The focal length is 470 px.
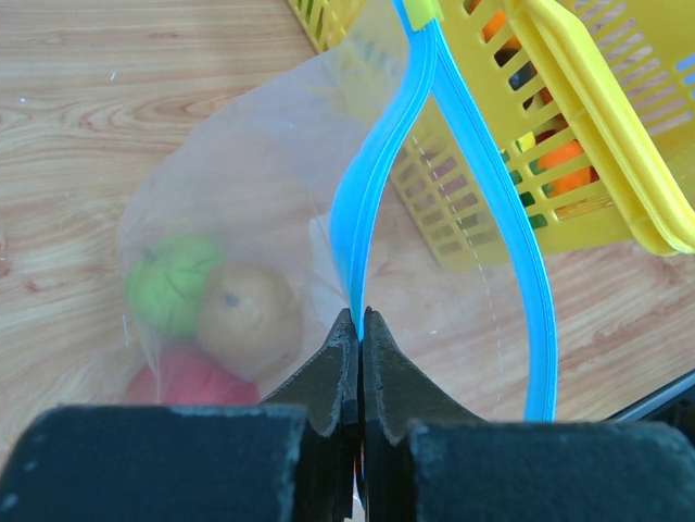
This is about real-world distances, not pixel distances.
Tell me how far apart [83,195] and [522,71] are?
308 mm

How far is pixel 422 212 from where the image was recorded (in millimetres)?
420

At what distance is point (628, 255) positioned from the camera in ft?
1.681

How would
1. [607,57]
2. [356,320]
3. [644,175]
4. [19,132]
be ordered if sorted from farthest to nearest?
1. [607,57]
2. [19,132]
3. [644,175]
4. [356,320]

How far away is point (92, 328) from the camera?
1.080 ft

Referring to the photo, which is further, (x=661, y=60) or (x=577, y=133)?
(x=661, y=60)

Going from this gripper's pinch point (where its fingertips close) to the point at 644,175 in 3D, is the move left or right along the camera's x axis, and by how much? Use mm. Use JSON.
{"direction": "right", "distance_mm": 123}

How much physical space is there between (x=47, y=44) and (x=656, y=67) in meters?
0.522

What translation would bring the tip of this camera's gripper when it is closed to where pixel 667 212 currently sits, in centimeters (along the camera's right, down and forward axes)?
(13.3, -4.0, 4.6)

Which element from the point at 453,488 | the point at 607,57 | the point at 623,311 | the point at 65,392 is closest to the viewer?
the point at 453,488

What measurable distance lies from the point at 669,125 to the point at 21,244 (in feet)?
1.786

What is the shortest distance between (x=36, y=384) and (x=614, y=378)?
501 millimetres

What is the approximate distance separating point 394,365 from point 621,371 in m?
0.470

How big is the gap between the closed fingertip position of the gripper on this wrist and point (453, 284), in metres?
0.295

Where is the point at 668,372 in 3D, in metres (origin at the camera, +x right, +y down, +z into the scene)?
(0.349, 0.121, 0.491)

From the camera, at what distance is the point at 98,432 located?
1.29 inches

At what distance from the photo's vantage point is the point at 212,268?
0.344 meters

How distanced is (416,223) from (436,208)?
0.098ft

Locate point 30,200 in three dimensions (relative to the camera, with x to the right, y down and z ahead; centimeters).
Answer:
(-22.2, -4.2, 33.6)

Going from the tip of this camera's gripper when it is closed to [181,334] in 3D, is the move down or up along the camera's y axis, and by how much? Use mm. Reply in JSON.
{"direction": "down", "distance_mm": 32}

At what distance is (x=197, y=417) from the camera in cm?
3.4

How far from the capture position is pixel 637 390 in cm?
47.1

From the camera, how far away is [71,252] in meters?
0.336

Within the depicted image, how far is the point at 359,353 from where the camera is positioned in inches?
4.36

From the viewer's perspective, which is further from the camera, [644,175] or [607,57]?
[607,57]

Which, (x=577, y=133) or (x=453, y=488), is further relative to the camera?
(x=577, y=133)

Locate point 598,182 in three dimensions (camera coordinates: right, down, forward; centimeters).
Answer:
(12.5, -3.9, 22.7)
